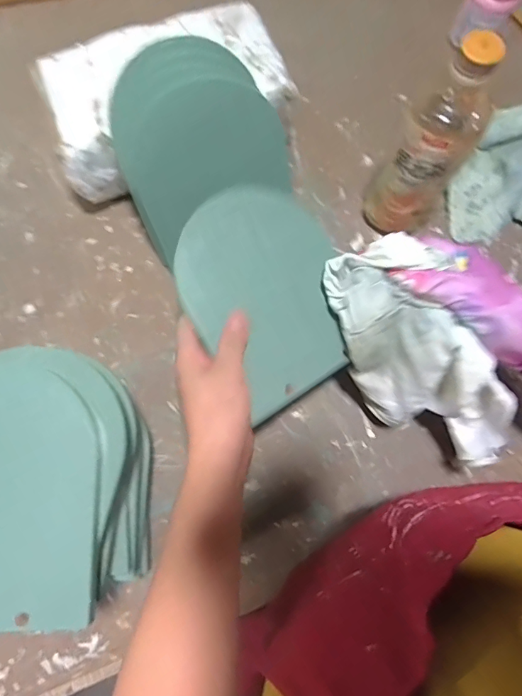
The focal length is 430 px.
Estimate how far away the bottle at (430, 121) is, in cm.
39.2
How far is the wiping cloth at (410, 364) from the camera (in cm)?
35.4
